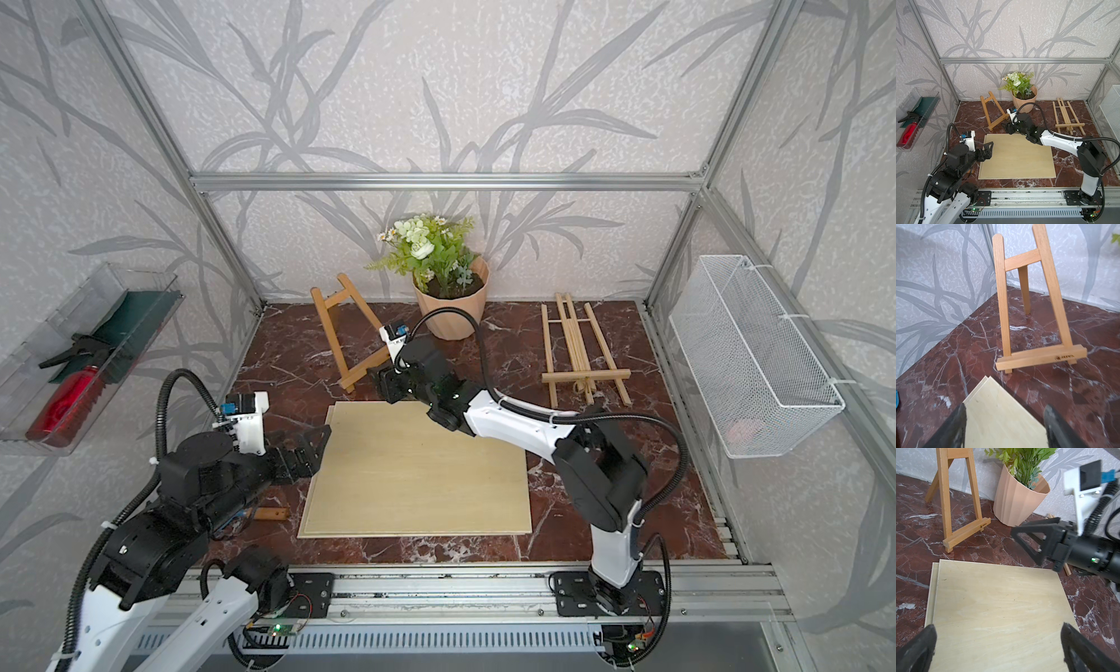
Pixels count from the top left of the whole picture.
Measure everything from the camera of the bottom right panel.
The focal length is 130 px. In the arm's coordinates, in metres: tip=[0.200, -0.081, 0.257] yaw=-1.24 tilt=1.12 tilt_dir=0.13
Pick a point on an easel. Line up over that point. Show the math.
Easel: at (944, 502)
Spot straight below the gripper: (955, 645)
Error right in the image ≈ -0.093 m
Error up in the image ≈ 0.276 m
Image right, in the arm's axes = (cos(yaw), sin(yaw)) = (cos(-1.24), sin(-1.24)) = (0.325, -0.946)
Image up, in the arm's axes = (-sin(yaw), cos(yaw)) = (0.946, 0.325)
Move = error right * image right + error up * image up = -0.093 * (0.325, -0.946) + 0.276 * (0.946, 0.325) = (0.231, 0.178) m
New position = tip + move = (0.200, -0.081) + (0.231, 0.178) = (0.431, 0.097) m
Length of the move = sqrt(0.231^2 + 0.178^2) = 0.292 m
Lined up to begin with (within 0.02 m)? 0.292 >= 0.02, so no
